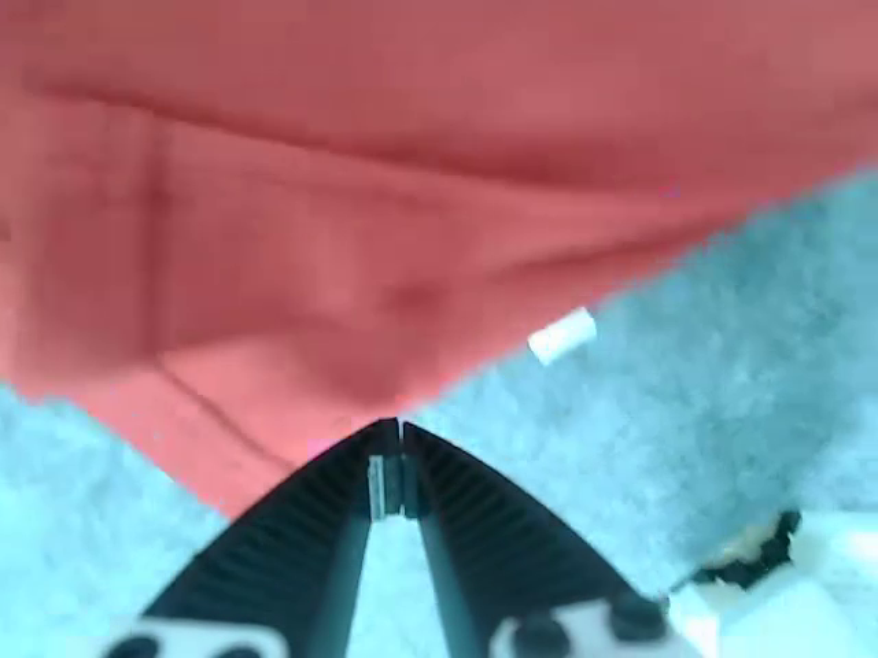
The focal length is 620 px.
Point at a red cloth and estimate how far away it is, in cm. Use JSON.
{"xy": [288, 213], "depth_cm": 11.0}
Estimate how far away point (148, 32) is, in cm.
8.9
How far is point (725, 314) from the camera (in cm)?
15.4
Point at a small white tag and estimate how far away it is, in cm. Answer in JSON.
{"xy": [574, 329], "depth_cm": 14.4}
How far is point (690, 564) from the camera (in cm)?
21.9
